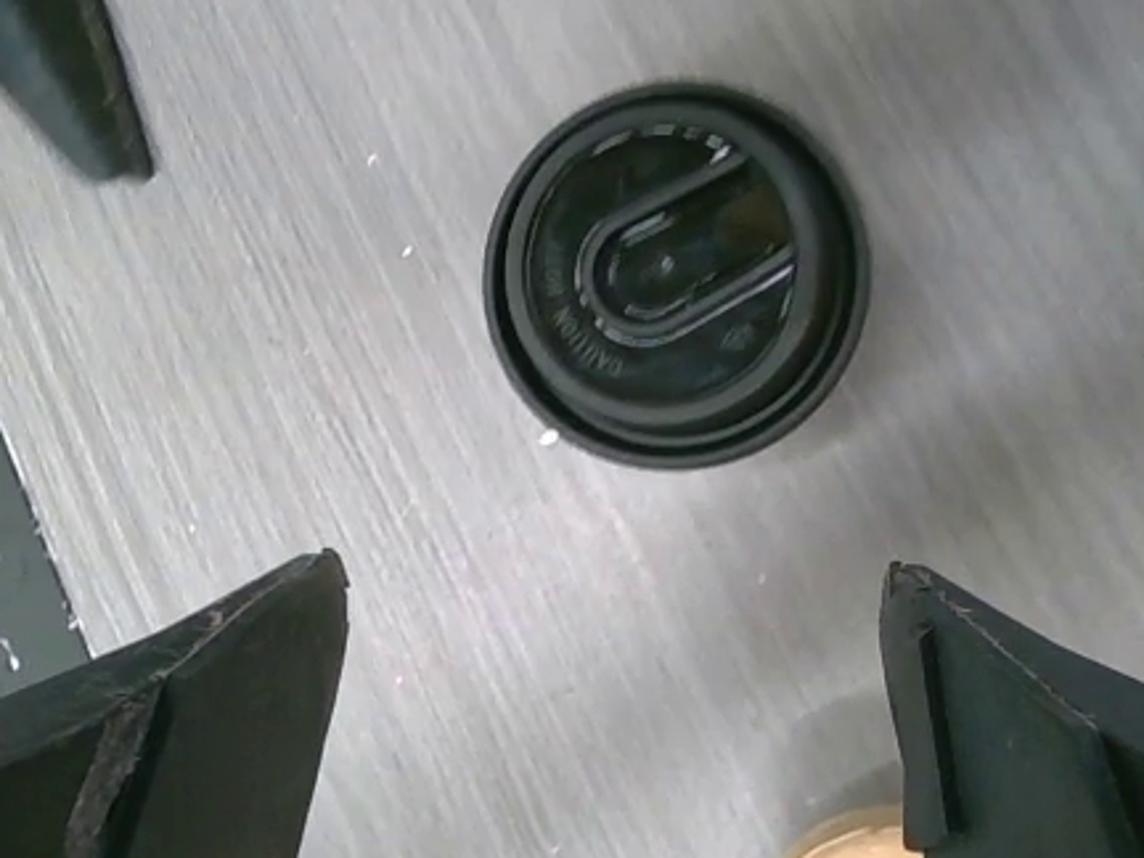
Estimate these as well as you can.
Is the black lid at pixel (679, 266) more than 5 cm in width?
Yes.
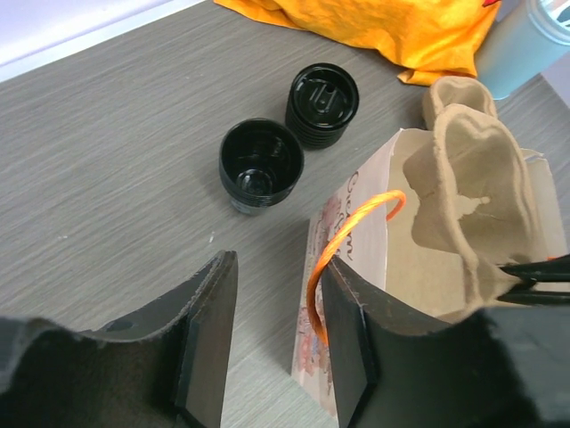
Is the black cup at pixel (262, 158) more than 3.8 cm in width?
Yes.
